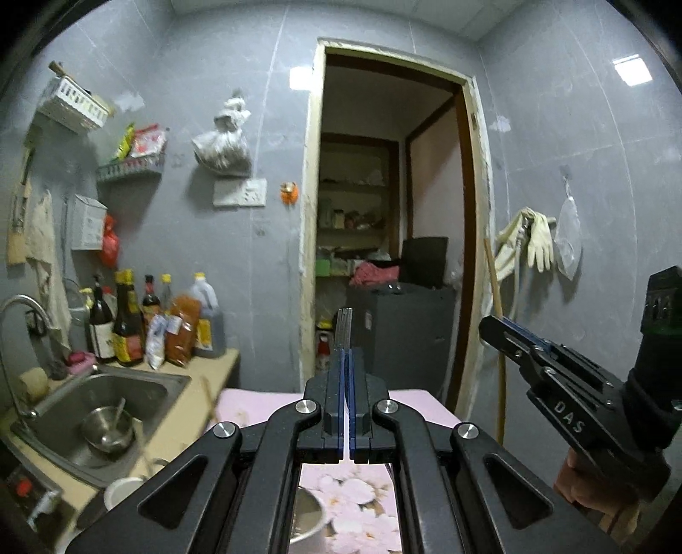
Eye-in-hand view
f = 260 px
[request] Please report the distance between the lens and point <369, 508>.
(A) 0.602 metres
(B) 0.385 metres
(C) 0.246 metres
[reply] (C)
[request] Ranking point <146, 275> and point <453, 121> by distance from the camera, which comes out farther?
(A) point <453, 121>
(B) point <146, 275>
[reply] (A)
[request] I need to know which of point <455, 115> and point <480, 256> is farther from the camera.
(A) point <480, 256>
(B) point <455, 115>
[reply] (B)
[request] How much more remote from the camera is point <444, 182> than point <238, 361>?
(A) 0.650 metres
(B) 1.254 metres
[reply] (A)
